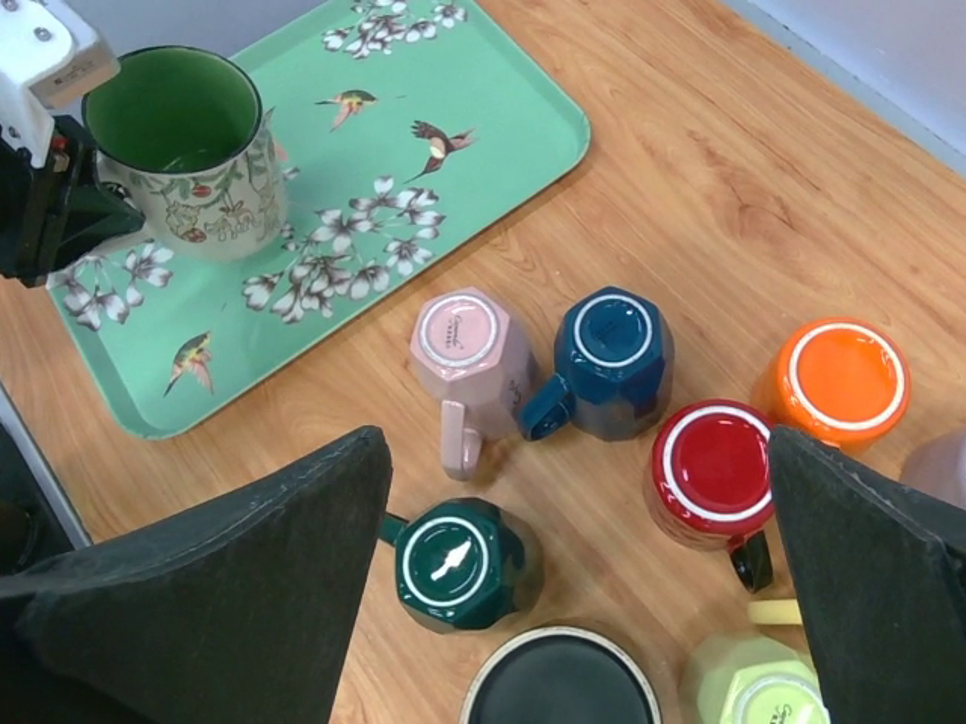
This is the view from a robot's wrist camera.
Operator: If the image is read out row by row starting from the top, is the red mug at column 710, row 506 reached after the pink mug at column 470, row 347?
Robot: Yes.
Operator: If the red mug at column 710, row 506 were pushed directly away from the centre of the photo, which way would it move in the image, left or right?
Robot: Right.
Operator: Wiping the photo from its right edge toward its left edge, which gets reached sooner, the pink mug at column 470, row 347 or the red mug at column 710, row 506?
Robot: The red mug.
